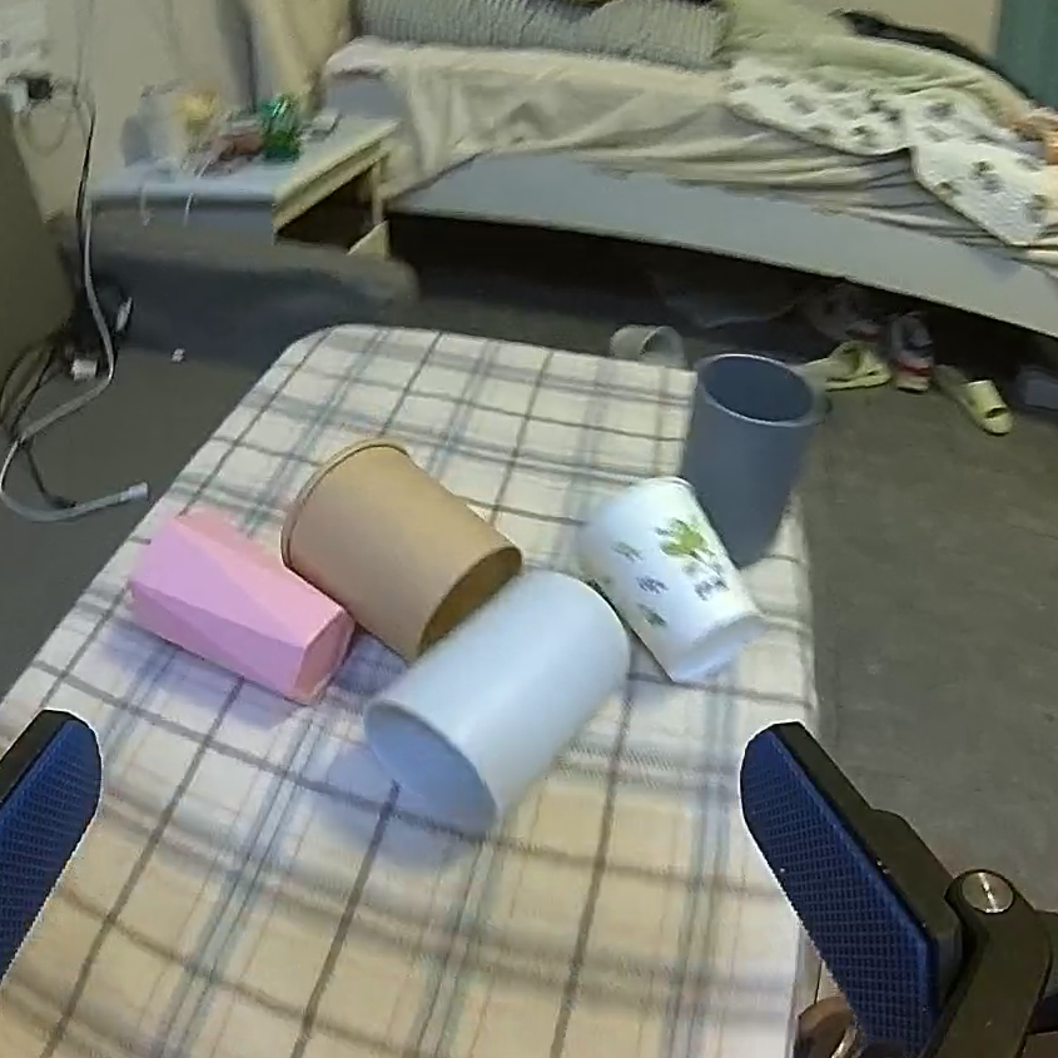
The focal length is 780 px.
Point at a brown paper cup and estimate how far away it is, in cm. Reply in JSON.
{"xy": [372, 530], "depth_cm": 34.6}
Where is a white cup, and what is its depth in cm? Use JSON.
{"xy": [650, 546], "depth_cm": 35.2}
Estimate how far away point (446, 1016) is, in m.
0.24
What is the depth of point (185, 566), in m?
0.35
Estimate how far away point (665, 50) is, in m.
1.37
